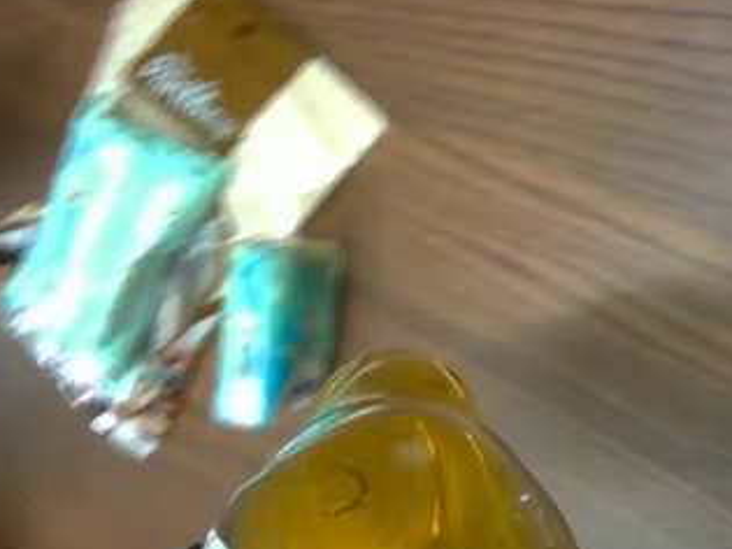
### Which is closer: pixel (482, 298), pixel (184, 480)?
Pixel (482, 298).

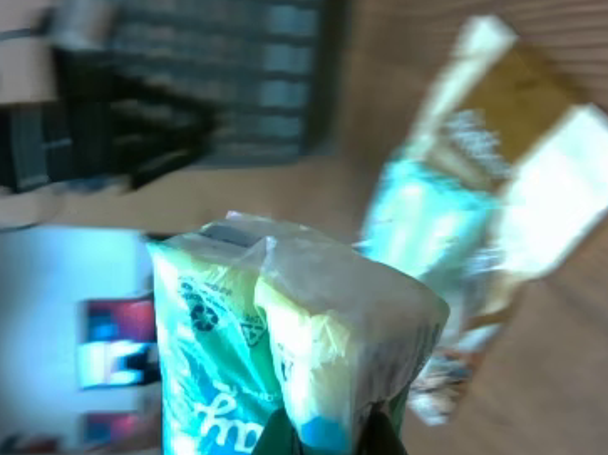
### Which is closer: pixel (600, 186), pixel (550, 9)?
Pixel (600, 186).

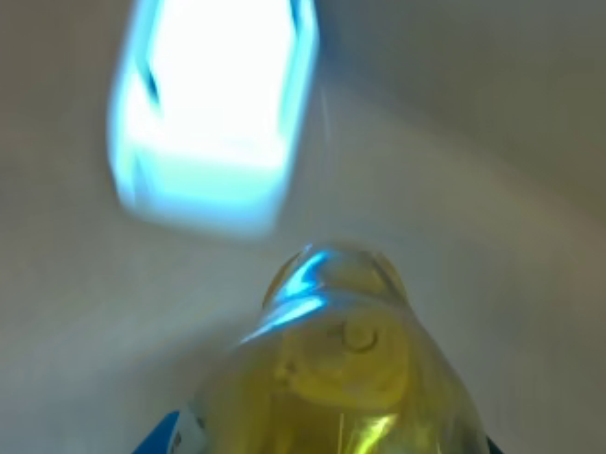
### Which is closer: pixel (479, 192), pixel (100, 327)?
Pixel (100, 327).

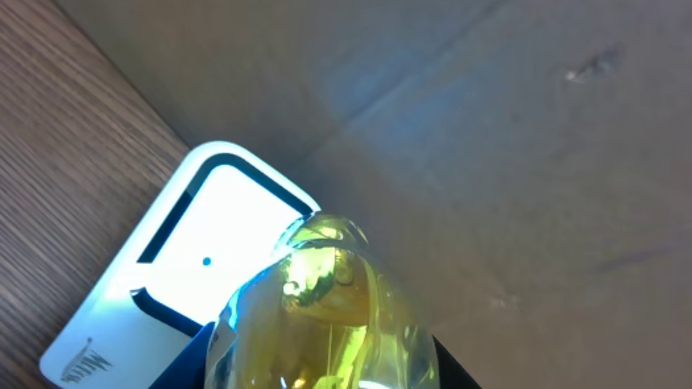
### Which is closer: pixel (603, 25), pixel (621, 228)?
Pixel (603, 25).

